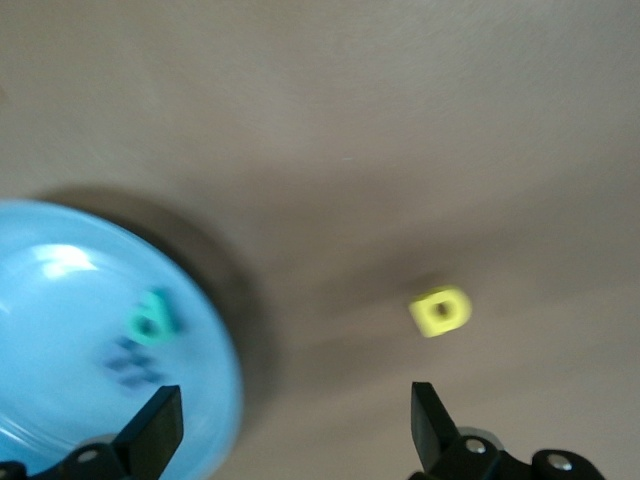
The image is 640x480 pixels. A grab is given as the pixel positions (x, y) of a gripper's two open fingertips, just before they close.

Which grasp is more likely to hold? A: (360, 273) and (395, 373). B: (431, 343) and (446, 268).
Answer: B

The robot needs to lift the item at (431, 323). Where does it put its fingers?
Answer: [[429, 352], [452, 258]]

